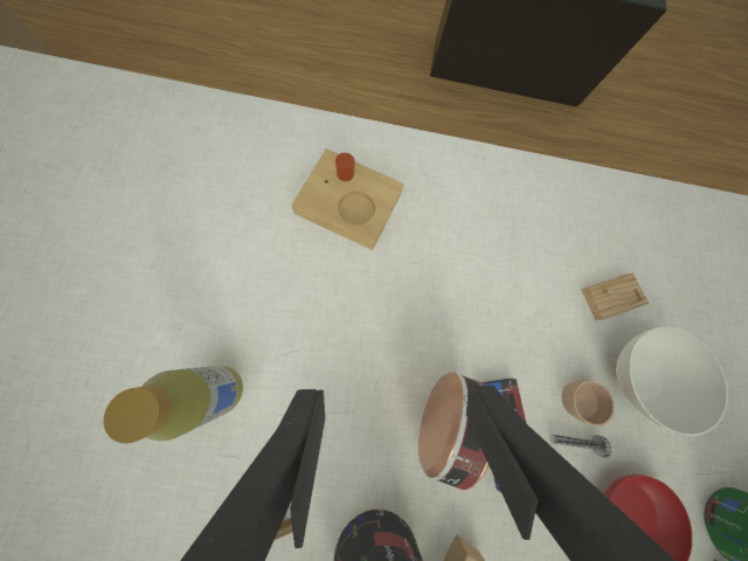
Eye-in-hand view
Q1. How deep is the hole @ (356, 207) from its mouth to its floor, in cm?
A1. 0.9 cm

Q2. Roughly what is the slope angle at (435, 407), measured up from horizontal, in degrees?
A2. 90 deg

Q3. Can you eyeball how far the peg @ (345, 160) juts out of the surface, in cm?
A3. 2.2 cm

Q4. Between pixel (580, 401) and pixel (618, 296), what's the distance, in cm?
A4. 12.8 cm

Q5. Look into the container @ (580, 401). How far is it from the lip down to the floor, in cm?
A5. 1.6 cm

